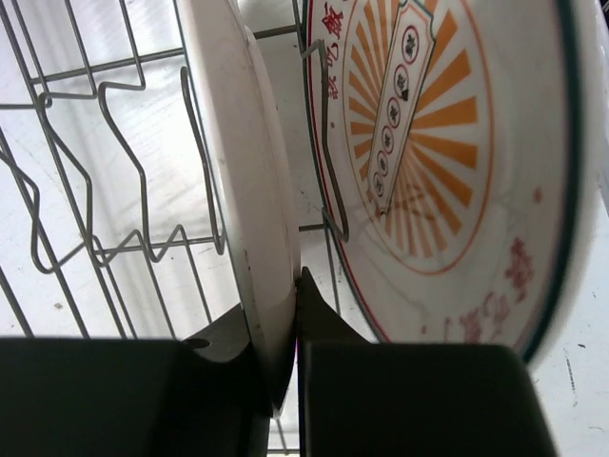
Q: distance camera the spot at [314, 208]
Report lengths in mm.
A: 246 mm.
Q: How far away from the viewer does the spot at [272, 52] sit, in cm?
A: 21.3 cm.
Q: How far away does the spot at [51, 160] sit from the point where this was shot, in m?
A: 0.255 m.
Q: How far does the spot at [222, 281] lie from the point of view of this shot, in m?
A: 0.276 m.
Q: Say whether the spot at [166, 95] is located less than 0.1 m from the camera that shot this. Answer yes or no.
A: No.
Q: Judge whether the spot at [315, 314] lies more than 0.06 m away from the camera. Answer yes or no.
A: Yes.
